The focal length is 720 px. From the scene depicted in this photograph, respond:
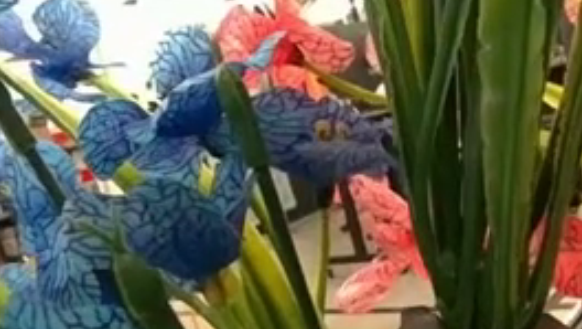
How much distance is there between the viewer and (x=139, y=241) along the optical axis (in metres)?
0.11

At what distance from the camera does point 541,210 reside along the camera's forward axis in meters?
0.09

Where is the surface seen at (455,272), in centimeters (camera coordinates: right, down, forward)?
(2.2, 1.4, 9.1)

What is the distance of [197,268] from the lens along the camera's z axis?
0.11 meters

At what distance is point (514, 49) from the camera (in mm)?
83

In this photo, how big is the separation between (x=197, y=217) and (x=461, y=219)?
0.04 meters

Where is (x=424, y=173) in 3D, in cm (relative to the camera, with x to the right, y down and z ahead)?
(1.7, 0.1, 9.2)

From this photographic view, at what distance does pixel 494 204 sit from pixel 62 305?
62 mm

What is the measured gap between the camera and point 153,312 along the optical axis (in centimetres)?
10.8

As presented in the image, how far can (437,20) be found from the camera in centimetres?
8.7

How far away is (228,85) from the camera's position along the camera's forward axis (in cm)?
11.5

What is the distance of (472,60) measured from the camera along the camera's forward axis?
0.287 feet

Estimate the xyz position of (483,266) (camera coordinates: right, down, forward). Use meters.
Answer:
(0.025, 0.013, 0.090)

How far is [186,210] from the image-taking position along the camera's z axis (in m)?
0.11
